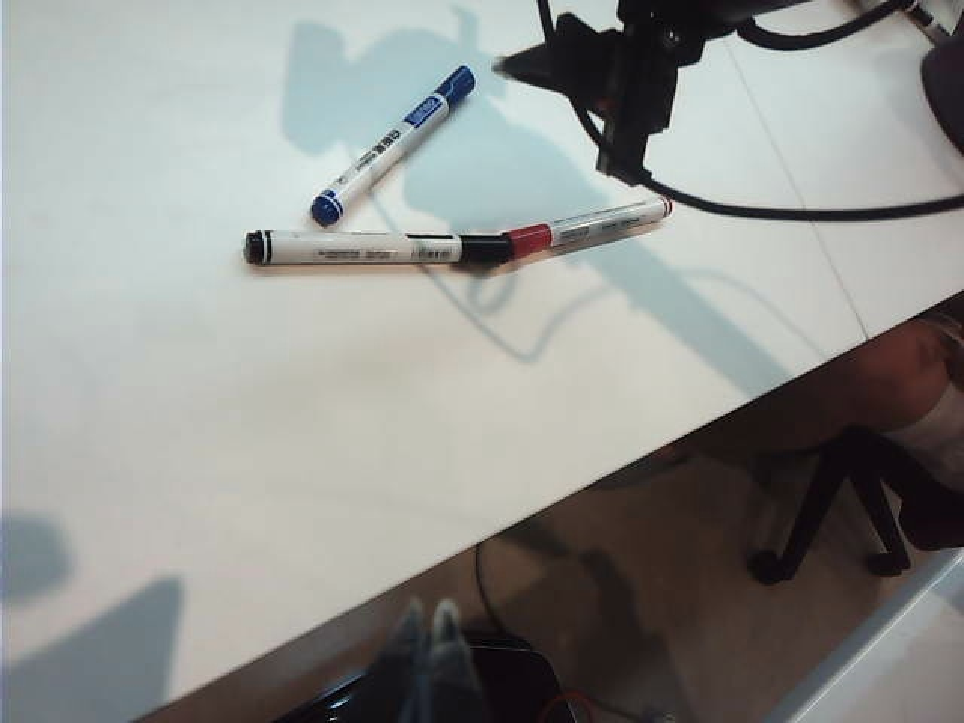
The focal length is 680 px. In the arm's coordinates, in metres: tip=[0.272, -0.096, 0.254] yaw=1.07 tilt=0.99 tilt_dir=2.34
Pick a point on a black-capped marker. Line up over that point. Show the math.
Black-capped marker: at (363, 249)
Going straight down, the gripper lands at: (238, 652)
Gap right in the image ~ 0.026 m
Gap up in the image ~ 0.192 m
Image right, in the arm's axes = (cos(yaw), sin(yaw)) = (cos(1.07), sin(1.07)) = (0.480, 0.877)
Image up, in the arm's axes = (-sin(yaw), cos(yaw)) = (-0.877, 0.480)
Move = gap right * image right + gap up * image up = 0.026 * (0.480, 0.877) + 0.192 * (-0.877, 0.480) = (-0.156, 0.115) m
New position = tip + move = (0.272, -0.096) + (-0.156, 0.115) = (0.116, 0.019) m
Length of the move = sqrt((-0.156)**2 + 0.115**2) = 0.194 m
Already lined up (within 0.02 m)? 0.194 >= 0.02, so no
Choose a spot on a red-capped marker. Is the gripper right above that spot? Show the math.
Red-capped marker: at (595, 226)
Going straight down, the gripper lands at: (238, 652)
Gap right in the image ~ 0.171 m
Gap up in the image ~ 0.253 m
Image right, in the arm's axes = (cos(yaw), sin(yaw)) = (cos(1.07), sin(1.07)) = (0.480, 0.877)
Image up, in the arm's axes = (-sin(yaw), cos(yaw)) = (-0.877, 0.480)
Move = gap right * image right + gap up * image up = 0.171 * (0.480, 0.877) + 0.253 * (-0.877, 0.480) = (-0.140, 0.271) m
New position = tip + move = (0.272, -0.096) + (-0.140, 0.271) = (0.132, 0.175) m
Length of the move = sqrt((-0.140)**2 + 0.271**2) = 0.305 m
Lined up (within 0.02 m)? 0.305 >= 0.02, so no
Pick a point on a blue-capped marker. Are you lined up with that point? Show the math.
Blue-capped marker: at (395, 143)
Going straight down, the gripper lands at: (238, 652)
Gap right in the image ~ 0.036 m
Gap up in the image ~ 0.259 m
Image right, in the arm's axes = (cos(yaw), sin(yaw)) = (cos(1.07), sin(1.07)) = (0.480, 0.877)
Image up, in the arm's axes = (-sin(yaw), cos(yaw)) = (-0.877, 0.480)
Move = gap right * image right + gap up * image up = 0.036 * (0.480, 0.877) + 0.259 * (-0.877, 0.480) = (-0.210, 0.156) m
New position = tip + move = (0.272, -0.096) + (-0.210, 0.156) = (0.062, 0.060) m
Length of the move = sqrt((-0.210)**2 + 0.156**2) = 0.262 m
Lined up (within 0.02 m)? 0.262 >= 0.02, so no
